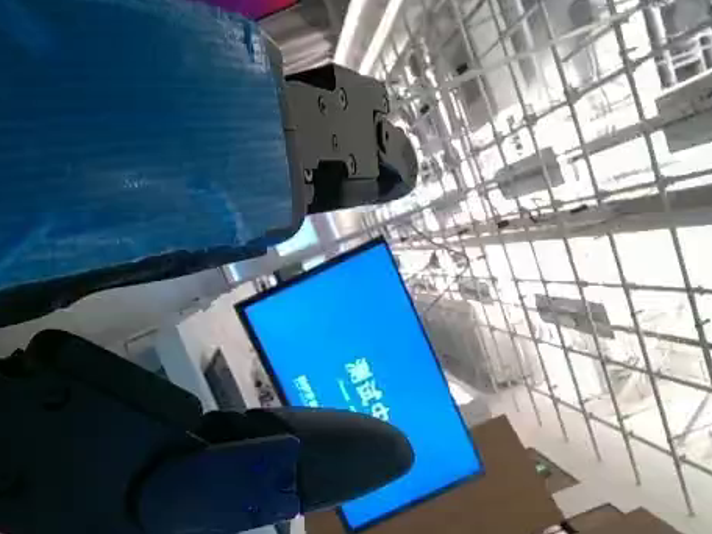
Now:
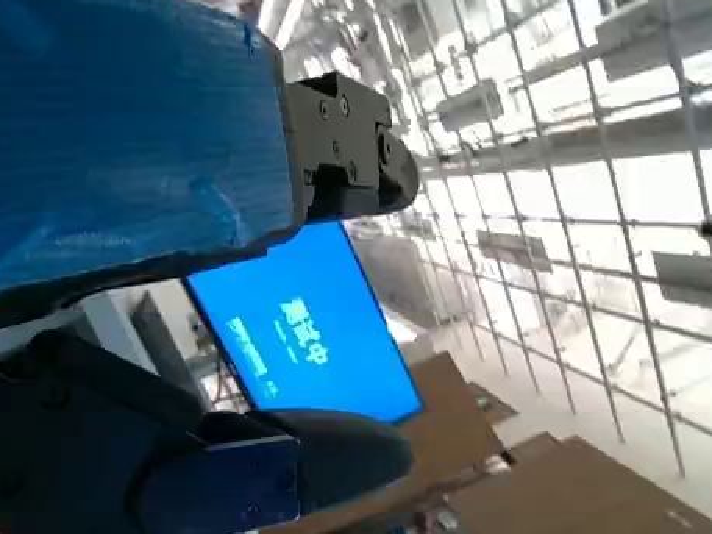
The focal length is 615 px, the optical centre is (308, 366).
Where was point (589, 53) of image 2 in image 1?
[649, 125]
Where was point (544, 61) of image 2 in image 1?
[603, 132]
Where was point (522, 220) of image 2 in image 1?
[582, 286]
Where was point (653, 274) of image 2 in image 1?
out of view
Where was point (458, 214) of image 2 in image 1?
[516, 278]
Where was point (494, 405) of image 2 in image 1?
[553, 472]
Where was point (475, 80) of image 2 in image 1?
[534, 149]
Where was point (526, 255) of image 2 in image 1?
[587, 320]
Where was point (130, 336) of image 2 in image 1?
[201, 387]
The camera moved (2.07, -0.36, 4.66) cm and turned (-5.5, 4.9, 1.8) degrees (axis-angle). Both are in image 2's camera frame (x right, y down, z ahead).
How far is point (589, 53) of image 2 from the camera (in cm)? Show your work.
In image 1: (649, 125)
Lens distortion: small
Corrected for the turn = (649, 125) rotated by (5.5, -4.9, -1.8) degrees = (588, 56)
Shift in y = 56 - 53 = 3 px, too small to triangulate
Depth ~ 307.5 cm
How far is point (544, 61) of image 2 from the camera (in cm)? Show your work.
In image 1: (603, 132)
Lens distortion: small
Corrected for the turn = (603, 132) rotated by (5.5, -4.9, -1.8) degrees = (543, 63)
Shift in y = 63 - 61 = 2 px, too small to triangulate
Depth ~ 351.9 cm
